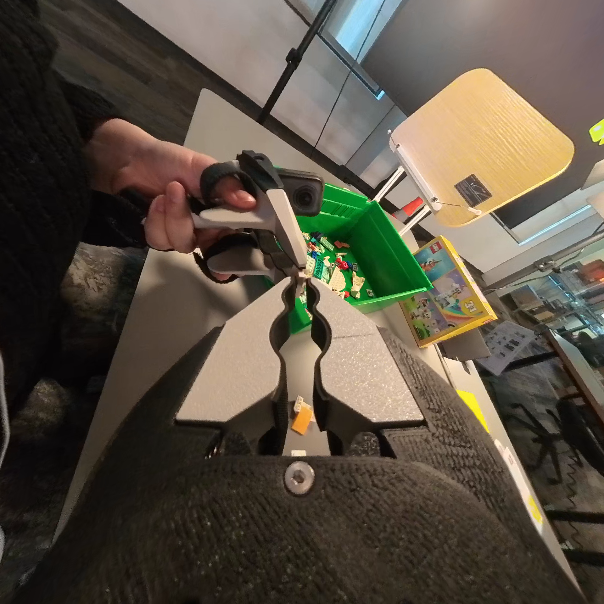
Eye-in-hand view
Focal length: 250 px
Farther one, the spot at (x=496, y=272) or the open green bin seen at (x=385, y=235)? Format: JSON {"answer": "spot at (x=496, y=272)"}
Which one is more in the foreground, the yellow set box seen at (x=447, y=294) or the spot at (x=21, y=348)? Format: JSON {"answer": "spot at (x=21, y=348)"}
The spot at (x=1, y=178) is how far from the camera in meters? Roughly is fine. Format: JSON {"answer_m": 0.1}
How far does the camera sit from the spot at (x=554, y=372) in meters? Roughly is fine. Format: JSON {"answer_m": 4.4}
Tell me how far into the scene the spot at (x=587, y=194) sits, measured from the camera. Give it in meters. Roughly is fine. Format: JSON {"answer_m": 3.6}
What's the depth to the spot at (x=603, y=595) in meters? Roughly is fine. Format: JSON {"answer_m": 1.9}
